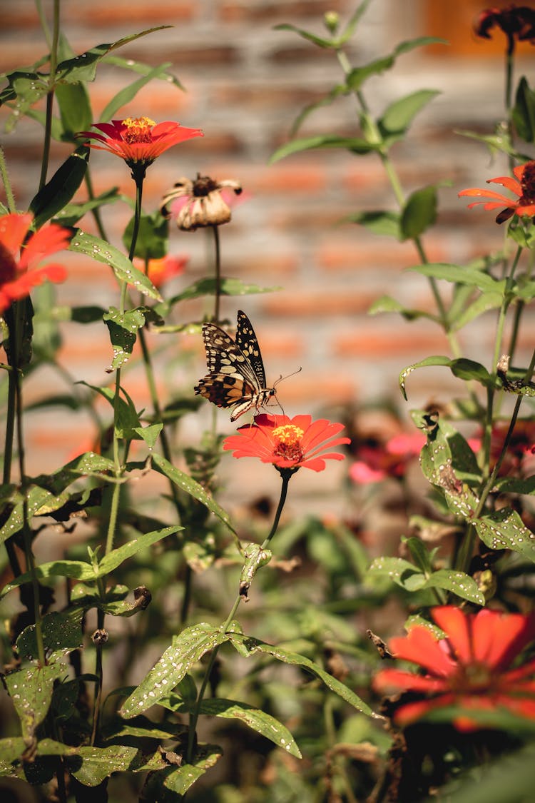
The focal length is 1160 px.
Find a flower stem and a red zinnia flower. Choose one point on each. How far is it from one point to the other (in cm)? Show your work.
Flower stem: at (232, 615), depth ≈ 51.9 cm
Red zinnia flower: at (287, 441), depth ≈ 54.5 cm
Gap across the image ≈ 8.1 cm
Depth gap = 54.5 - 51.9 = 2.6 cm
Total distance = sqrt(gap across the image^2 + depth gap^2) = sqrt(8.1^2 + 2.6^2) = 8.5 cm
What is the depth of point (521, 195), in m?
0.538
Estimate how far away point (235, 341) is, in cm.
58.6
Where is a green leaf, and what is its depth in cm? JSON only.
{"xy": [302, 663], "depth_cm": 52.2}
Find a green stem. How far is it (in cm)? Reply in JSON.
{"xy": [115, 460], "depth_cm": 54.9}
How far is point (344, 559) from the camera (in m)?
0.827
